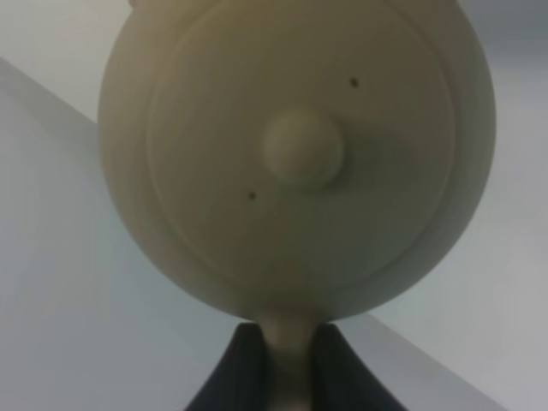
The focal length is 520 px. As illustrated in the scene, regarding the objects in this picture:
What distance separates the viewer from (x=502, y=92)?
0.198 m

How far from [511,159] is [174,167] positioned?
0.577 ft

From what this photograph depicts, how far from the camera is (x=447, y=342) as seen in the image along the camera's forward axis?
37.4 cm

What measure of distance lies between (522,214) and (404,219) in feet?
0.580

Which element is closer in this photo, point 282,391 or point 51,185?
point 282,391

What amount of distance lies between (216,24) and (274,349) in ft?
0.210

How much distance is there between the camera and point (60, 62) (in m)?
0.304

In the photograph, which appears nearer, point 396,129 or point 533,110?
point 396,129

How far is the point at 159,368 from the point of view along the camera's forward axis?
0.371 meters

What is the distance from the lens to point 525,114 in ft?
0.661

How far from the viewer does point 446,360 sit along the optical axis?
39.1 centimetres

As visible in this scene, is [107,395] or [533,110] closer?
[533,110]

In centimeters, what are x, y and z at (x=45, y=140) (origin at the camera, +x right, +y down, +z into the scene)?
(-15.1, -4.4, 34.1)

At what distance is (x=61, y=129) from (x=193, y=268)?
270mm

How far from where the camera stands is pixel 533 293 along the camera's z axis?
296mm

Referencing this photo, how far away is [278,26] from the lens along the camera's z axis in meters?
0.092

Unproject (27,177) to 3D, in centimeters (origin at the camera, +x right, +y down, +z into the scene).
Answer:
(-16.4, -2.1, 34.3)
